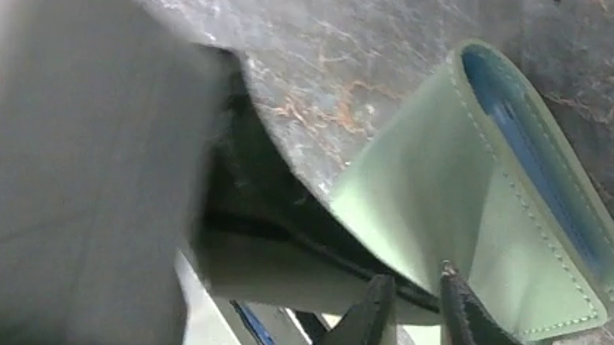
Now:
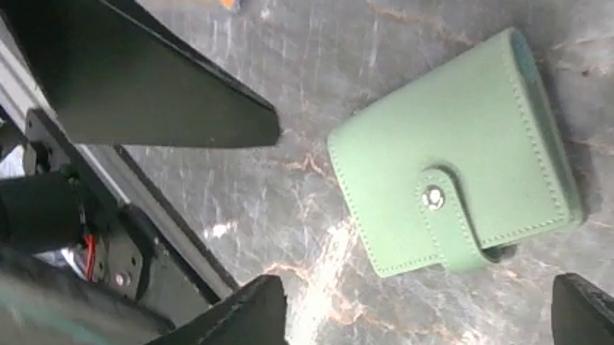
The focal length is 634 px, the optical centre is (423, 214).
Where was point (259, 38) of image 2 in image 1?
out of view
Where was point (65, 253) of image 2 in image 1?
hidden
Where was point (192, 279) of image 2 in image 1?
hidden
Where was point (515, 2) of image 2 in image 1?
out of view
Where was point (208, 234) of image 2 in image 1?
hidden
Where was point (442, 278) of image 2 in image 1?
hidden
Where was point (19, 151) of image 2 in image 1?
hidden
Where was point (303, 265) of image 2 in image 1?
hidden
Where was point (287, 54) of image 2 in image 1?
out of view
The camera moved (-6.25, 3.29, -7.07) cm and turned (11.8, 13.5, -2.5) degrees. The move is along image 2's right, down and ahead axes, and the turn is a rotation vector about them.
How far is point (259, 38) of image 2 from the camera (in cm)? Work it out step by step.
Same point in image 1: out of view, so can't triangulate
Estimated depth: about 34.1 cm
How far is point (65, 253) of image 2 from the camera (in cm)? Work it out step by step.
Same point in image 1: hidden, so can't triangulate
Estimated depth: about 49.7 cm
